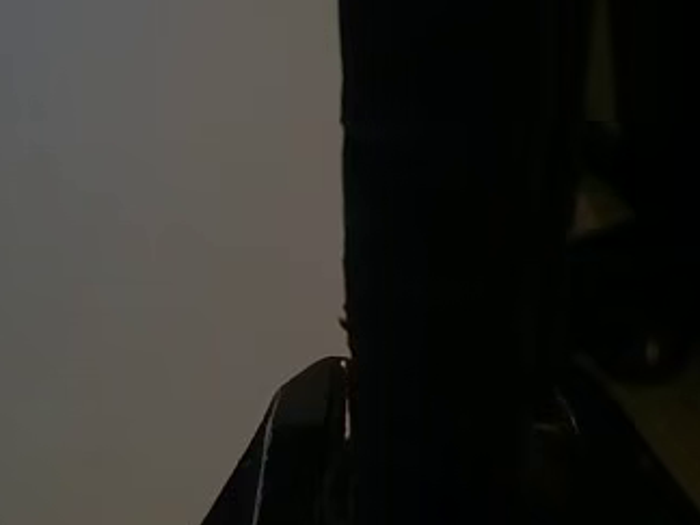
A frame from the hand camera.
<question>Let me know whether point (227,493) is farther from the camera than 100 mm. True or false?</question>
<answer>False.</answer>
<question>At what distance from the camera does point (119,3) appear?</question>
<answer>Approximately 278 mm.</answer>
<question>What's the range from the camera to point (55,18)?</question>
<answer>Approximately 281 mm.</answer>
